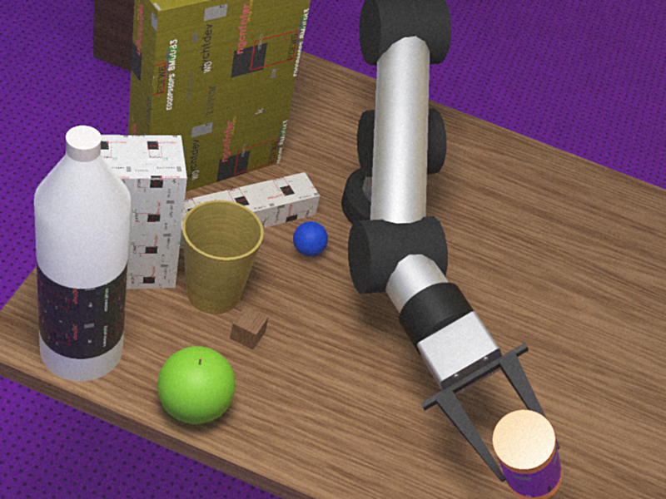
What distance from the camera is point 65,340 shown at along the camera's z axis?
110.2cm

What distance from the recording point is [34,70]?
8.440ft

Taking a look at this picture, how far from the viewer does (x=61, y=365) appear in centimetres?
113.6

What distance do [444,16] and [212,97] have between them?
286 millimetres

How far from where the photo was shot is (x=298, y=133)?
1.477m

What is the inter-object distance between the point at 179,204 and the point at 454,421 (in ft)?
1.208

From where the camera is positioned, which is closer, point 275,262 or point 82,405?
point 82,405

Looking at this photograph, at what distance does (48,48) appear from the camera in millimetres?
2634

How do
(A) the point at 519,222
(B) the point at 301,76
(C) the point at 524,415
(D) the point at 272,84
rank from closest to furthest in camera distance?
(C) the point at 524,415 → (D) the point at 272,84 → (A) the point at 519,222 → (B) the point at 301,76

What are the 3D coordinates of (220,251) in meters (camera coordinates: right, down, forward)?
(-0.131, 0.002, 1.259)

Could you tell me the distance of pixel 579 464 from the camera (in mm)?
1194

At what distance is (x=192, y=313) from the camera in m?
1.240

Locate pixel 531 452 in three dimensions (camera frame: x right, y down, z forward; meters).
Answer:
(0.176, 0.181, 0.964)

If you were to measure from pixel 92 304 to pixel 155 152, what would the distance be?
18.3 centimetres

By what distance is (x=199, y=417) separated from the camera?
110.4cm

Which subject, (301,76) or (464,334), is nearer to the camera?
(464,334)

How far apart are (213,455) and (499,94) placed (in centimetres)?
189.3
